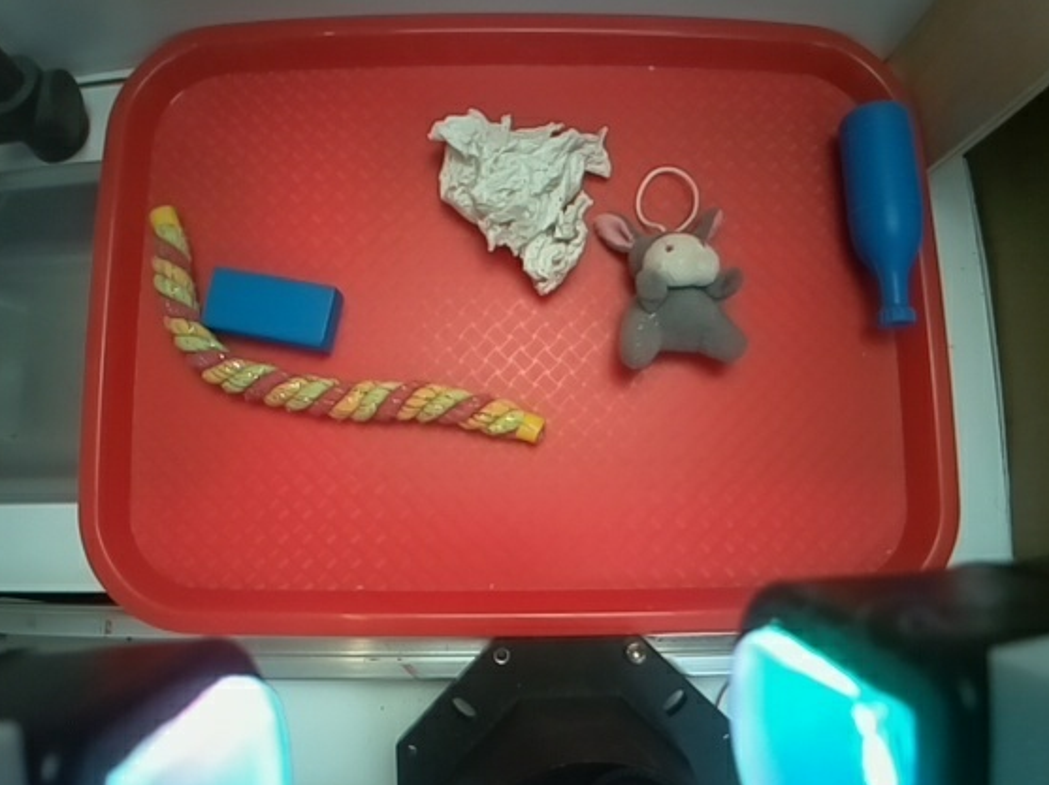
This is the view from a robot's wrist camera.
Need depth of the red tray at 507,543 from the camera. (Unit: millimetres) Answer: 284 mm
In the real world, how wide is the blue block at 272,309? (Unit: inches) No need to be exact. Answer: 1 in
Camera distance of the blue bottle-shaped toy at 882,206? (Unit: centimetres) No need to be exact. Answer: 27 cm
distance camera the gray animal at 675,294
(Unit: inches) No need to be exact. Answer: 11 in
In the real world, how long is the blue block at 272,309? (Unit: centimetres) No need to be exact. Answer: 6 cm
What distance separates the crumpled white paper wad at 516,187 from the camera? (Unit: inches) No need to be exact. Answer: 11 in
